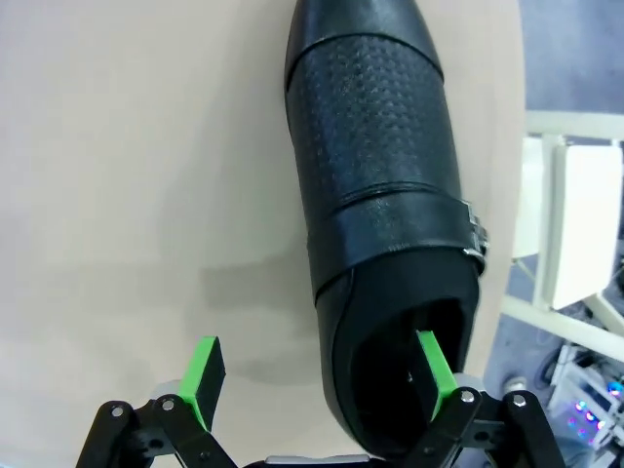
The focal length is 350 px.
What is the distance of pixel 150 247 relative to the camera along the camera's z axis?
19.0 cm

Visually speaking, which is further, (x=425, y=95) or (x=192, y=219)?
(x=192, y=219)

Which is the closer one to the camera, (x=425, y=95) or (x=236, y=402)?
(x=425, y=95)

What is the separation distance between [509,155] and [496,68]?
0.060 m

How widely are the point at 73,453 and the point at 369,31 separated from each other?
15.21 inches

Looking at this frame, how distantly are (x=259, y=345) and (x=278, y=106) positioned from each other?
145mm

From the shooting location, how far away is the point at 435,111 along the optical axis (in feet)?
0.457

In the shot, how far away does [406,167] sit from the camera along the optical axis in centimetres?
12.6

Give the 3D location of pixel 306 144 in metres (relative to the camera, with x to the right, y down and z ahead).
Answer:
(-0.003, -0.040, 0.145)

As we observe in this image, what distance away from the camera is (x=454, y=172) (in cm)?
14.0

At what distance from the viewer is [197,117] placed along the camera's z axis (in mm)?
175

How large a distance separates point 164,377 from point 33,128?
7.22 inches

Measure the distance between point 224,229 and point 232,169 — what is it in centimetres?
3.4

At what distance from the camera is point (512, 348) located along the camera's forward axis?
1.457 meters

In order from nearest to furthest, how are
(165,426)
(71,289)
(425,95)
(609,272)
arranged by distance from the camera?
(165,426), (425,95), (71,289), (609,272)

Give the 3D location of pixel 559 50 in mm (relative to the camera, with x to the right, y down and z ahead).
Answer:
(984, -758, 1019)

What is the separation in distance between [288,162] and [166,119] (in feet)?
0.235

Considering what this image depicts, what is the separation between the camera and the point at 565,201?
0.486 metres

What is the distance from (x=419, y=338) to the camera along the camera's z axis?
0.137 meters

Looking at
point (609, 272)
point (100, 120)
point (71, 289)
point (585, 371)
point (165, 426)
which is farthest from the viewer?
point (585, 371)

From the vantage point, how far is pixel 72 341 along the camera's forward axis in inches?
7.77

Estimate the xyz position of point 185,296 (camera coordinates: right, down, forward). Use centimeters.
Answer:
(-7.6, 3.4, 20.2)

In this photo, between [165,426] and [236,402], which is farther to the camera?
[236,402]
